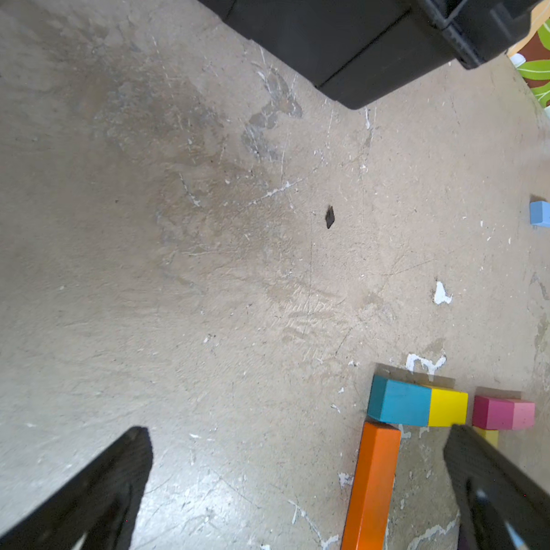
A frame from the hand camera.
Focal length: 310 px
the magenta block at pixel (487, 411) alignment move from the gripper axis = 19.1 cm to the right; 17.9 cm down.
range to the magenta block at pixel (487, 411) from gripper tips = 30.8 cm.
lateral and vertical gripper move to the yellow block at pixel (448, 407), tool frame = 13.1 cm to the right; 14.2 cm down.
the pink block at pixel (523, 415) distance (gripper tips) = 39.1 cm.
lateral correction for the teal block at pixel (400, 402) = Right.
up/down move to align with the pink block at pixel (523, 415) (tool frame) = 22.1 cm down.
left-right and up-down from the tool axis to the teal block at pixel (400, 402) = 7.7 cm to the right; 10.9 cm down.
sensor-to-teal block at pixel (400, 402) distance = 24.4 cm.
